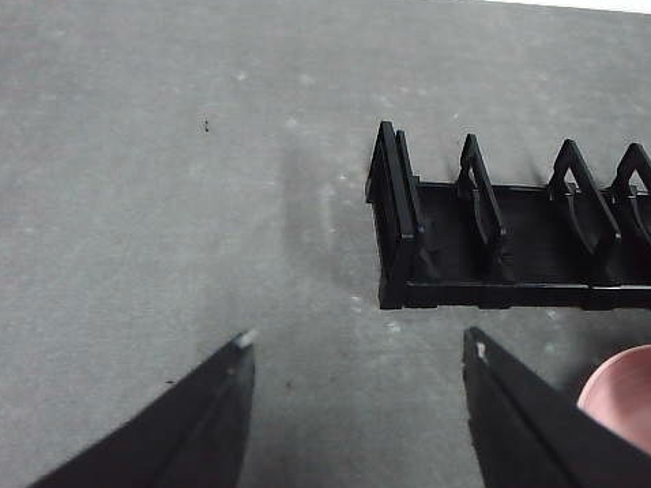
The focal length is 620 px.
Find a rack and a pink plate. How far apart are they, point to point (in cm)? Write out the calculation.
Rack: pixel (469, 240), depth ≈ 48.7 cm
Pink plate: pixel (642, 394), depth ≈ 41.4 cm
Offset across the image ≈ 14.1 cm
Depth offset = 48.7 − 41.4 = 7.3 cm
Straight-line distance = √(offset across the image² + depth offset²) = √(14.1² + 7.3²) = 15.9 cm
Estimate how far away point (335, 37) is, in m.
0.68
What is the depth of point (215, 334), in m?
0.41
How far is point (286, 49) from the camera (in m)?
0.65
